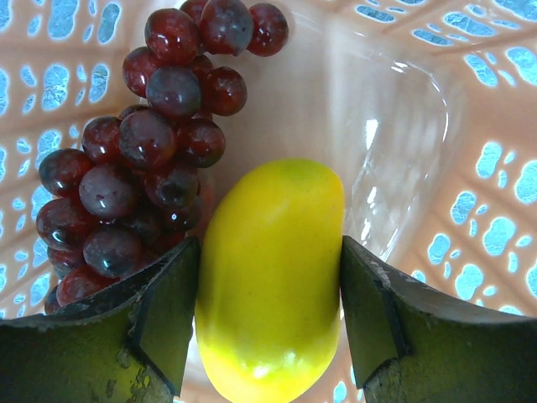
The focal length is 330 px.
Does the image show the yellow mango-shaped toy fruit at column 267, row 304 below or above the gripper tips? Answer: below
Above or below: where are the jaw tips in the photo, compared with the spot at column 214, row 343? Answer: above
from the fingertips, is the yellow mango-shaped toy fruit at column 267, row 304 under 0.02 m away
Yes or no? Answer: no
